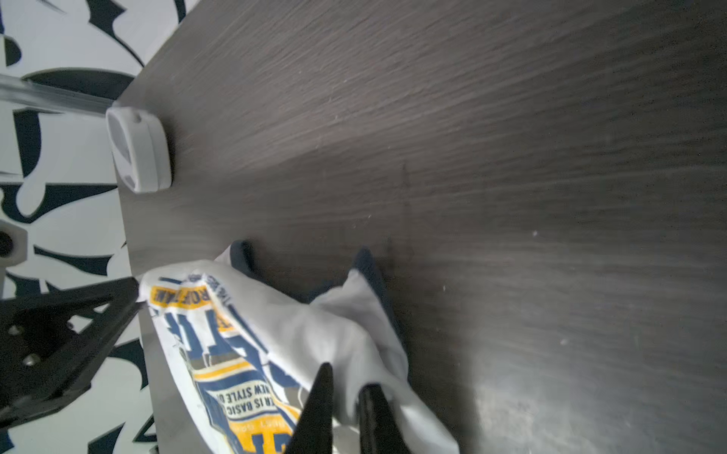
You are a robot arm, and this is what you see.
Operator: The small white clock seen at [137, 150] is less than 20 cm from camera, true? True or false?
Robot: false
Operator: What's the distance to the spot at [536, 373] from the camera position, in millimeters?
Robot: 119 mm
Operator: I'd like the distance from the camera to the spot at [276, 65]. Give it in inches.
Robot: 7.9 in
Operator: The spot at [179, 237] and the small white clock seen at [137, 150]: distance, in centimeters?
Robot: 11.7 cm
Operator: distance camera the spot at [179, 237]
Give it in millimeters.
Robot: 364 mm
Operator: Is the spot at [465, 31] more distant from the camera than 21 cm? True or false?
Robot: false
